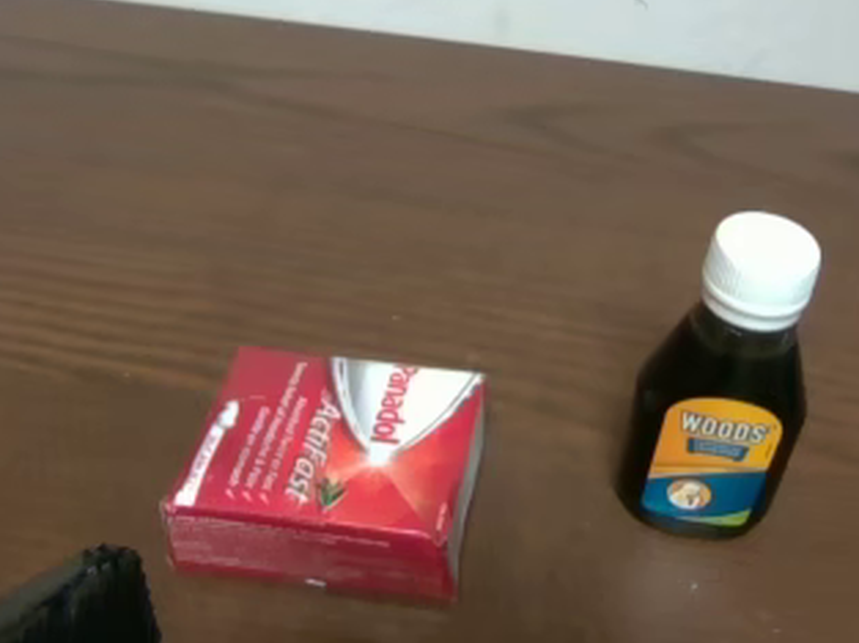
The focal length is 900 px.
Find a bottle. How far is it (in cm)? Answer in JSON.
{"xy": [720, 408], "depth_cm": 26.3}
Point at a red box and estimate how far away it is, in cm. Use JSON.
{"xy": [322, 490], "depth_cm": 26.1}
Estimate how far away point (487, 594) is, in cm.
27.6
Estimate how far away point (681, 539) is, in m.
0.299
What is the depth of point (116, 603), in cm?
8.9
